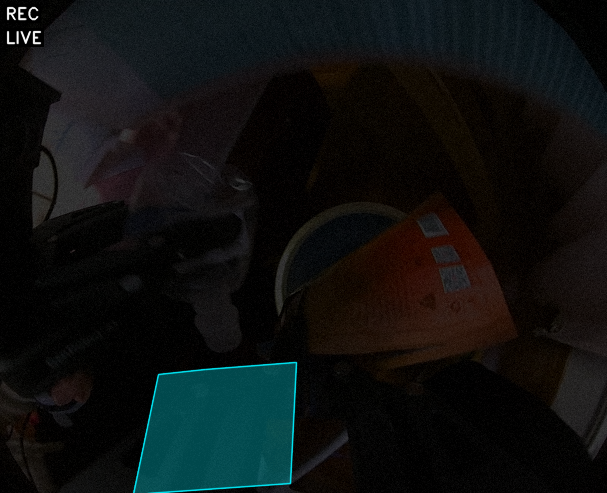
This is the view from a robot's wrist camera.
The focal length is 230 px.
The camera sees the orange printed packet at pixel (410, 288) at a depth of 9.6 cm.
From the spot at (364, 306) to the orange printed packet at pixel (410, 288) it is 2.2 cm.
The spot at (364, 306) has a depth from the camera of 9.9 cm.
